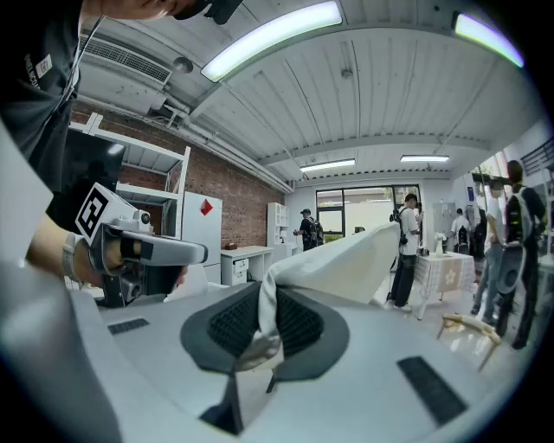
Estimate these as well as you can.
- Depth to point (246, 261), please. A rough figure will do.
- I'd say 7 ft.
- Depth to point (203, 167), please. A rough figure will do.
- I'd say 6 ft.
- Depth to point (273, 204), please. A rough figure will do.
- I'd say 11 ft.
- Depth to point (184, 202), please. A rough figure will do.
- I'd say 4 ft.
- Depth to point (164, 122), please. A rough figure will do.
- I'd say 4 ft.
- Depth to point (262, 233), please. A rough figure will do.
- I'd say 11 ft.
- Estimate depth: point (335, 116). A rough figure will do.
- The camera is 5 ft from point (335, 116).
